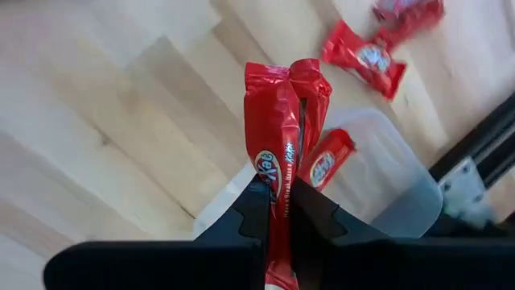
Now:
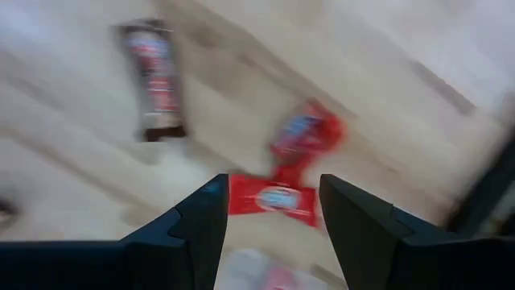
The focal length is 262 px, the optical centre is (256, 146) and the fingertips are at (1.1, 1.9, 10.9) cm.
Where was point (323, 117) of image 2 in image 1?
out of view
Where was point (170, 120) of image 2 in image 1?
out of view
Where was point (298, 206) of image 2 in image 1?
[386, 71]
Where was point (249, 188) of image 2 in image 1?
[351, 37]
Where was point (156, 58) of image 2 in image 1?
out of view
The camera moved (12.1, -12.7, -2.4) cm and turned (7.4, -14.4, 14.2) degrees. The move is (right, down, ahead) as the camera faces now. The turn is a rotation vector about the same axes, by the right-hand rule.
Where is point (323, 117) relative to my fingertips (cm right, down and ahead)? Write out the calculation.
Match in image 1: out of view, so can't triangulate
Depth ≈ 23.1 cm
Right of the camera = (x - centre x) × depth / focal length = (323 - 256) × 23.1 / 262 = 5.9 cm
Down from the camera = (y - centre y) × depth / focal length = (117 - 146) × 23.1 / 262 = -2.6 cm
From the fingertips = (right, down, depth) - fingertips = (5.9, -2.6, 23.1) - (1.1, 1.9, 10.9) = (4.8, -4.5, 12.2) cm
Between the fingers? no
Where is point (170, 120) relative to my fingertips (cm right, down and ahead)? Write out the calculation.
Match in image 1: out of view, so can't triangulate
Depth ≈ 21.2 cm
Right of the camera = (x - centre x) × depth / focal length = (170 - 256) × 21.2 / 262 = -7.0 cm
Down from the camera = (y - centre y) × depth / focal length = (120 - 146) × 21.2 / 262 = -2.1 cm
From the fingertips = (right, down, depth) - fingertips = (-7.0, -2.1, 21.2) - (1.1, 1.9, 10.9) = (-8.1, -4.0, 10.3) cm
Between the fingers? no
